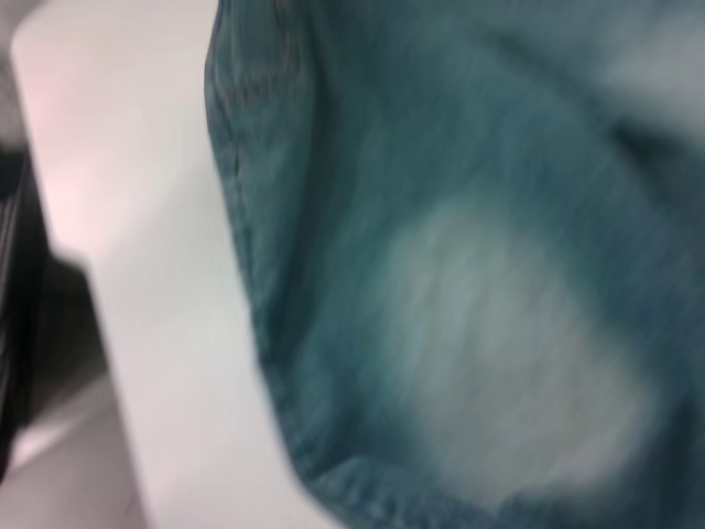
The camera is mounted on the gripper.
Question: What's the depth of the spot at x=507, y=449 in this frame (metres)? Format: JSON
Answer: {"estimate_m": 0.281}

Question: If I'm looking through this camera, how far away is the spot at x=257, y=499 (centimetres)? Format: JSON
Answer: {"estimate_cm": 33.1}

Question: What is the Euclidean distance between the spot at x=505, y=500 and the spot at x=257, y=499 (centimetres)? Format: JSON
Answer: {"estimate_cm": 12.7}

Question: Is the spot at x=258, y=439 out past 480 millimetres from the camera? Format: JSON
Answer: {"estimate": false}

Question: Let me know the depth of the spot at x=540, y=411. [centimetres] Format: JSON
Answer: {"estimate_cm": 28.3}

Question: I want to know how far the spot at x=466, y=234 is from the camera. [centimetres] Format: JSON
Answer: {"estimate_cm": 35.0}

